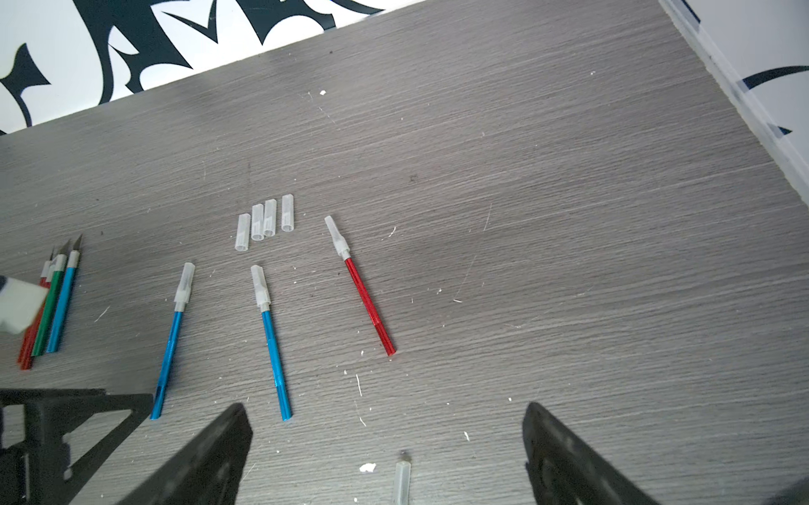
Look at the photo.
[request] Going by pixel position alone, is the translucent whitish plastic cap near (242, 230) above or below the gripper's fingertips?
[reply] The translucent whitish plastic cap near (242, 230) appears above the gripper's fingertips in the frame.
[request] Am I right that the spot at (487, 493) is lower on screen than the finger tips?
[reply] Yes.
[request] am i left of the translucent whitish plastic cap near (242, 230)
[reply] No.
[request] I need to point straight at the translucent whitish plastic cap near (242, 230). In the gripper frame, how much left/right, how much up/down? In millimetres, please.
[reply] It's 168 mm to the left and 31 mm down.
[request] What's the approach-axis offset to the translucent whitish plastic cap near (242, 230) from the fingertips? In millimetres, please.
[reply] 232 mm in the pointing direction.
